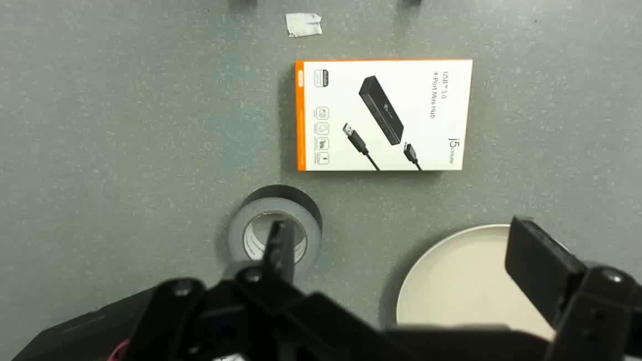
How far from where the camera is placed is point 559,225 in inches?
21.50

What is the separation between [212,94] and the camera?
1.663ft

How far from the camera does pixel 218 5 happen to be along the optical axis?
476 mm

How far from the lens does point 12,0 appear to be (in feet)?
1.572

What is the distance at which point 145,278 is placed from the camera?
587 mm

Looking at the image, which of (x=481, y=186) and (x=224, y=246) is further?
(x=224, y=246)

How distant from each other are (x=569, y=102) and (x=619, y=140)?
0.278 feet

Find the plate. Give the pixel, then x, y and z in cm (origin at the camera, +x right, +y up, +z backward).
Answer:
(457,286), at (19.1, -14.9, -56.8)

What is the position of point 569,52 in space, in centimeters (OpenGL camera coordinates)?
(29.4, 15.1, -48.3)

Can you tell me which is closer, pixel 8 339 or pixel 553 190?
pixel 553 190

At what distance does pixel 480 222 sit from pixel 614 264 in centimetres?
20.0

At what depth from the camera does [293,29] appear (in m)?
0.482

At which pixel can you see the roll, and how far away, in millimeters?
[237, 234], 507 millimeters

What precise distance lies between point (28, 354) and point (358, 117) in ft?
1.714

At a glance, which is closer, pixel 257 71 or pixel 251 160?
pixel 257 71

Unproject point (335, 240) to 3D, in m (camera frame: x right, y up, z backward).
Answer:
(0.020, -0.082, -0.560)

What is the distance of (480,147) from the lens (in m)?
0.518

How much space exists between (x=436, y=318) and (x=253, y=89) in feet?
1.327

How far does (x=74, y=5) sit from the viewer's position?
48.0 centimetres
